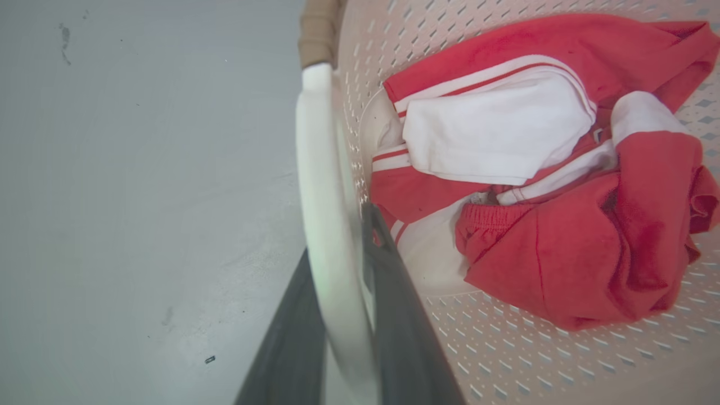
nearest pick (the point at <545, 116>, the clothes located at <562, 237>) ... the clothes located at <562, 237>
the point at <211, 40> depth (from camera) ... 34.0 cm
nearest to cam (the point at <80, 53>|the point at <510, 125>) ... the point at <510, 125>
